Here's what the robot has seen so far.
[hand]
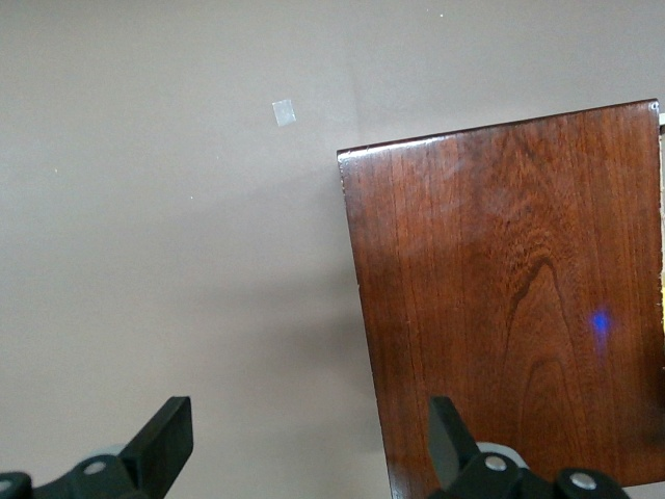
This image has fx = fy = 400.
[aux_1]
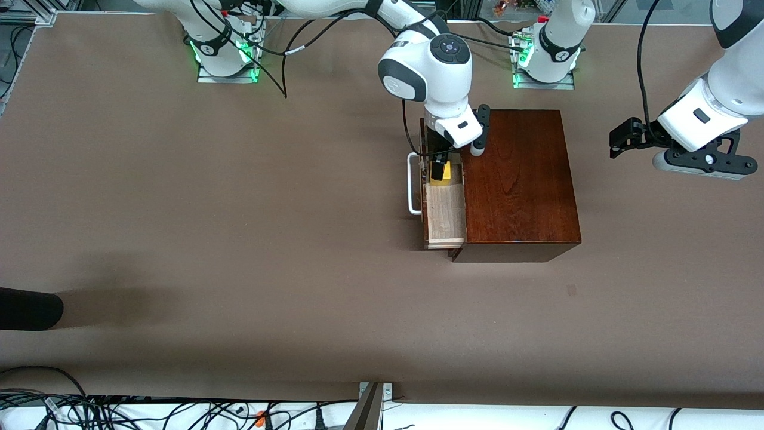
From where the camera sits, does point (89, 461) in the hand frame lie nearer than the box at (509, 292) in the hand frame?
yep
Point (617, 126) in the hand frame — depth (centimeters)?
31
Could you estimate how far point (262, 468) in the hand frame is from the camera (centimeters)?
59
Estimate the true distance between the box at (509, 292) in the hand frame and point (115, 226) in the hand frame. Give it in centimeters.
48
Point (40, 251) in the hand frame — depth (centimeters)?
54
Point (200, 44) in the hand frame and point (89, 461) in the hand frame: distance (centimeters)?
51
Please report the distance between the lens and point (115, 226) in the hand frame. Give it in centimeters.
53
